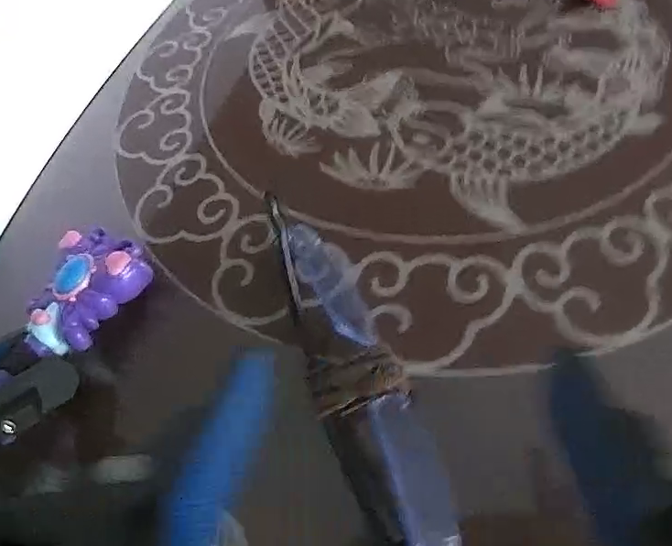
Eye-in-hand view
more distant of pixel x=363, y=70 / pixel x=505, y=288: pixel x=363, y=70
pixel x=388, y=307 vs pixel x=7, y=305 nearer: pixel x=388, y=307
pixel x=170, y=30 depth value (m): 0.327
